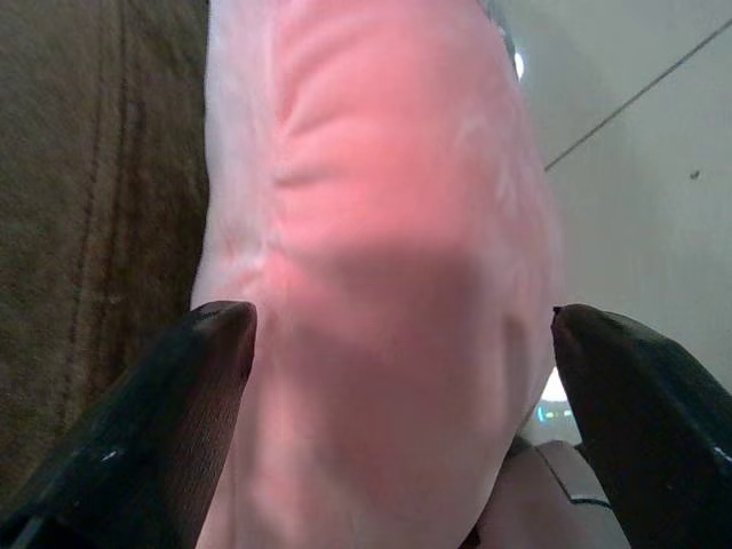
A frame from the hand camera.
<question>Identify whichever of the spot at pixel (612, 79) and the spot at pixel (372, 249) lies farther from the camera.
A: the spot at pixel (372, 249)
B: the spot at pixel (612, 79)</question>
<answer>B</answer>
<question>So how much further back is the spot at pixel (26, 307) than the spot at pixel (175, 373), then?
A: 4.2 in
B: 2.3 in
C: 1.3 in</question>
<answer>B</answer>
<question>Please determine whether the spot at pixel (666, 227) is closer to the camera than the spot at pixel (370, 217).
A: Yes
B: No</question>
<answer>B</answer>
<question>Work out how far the spot at pixel (517, 356) is from the camera's viewpoint.
A: 5.7 in
B: 2.9 in</question>
<answer>A</answer>
<question>Estimate how far the spot at pixel (175, 373) lies from the spot at pixel (372, 249) in the physical scene.
A: 4.1 in
B: 2.5 in</question>
<answer>B</answer>
<question>Judging from the image, how far is the spot at pixel (666, 227) from the spot at pixel (26, 307)?
A: 17.9 in
B: 32.5 in</question>
<answer>A</answer>
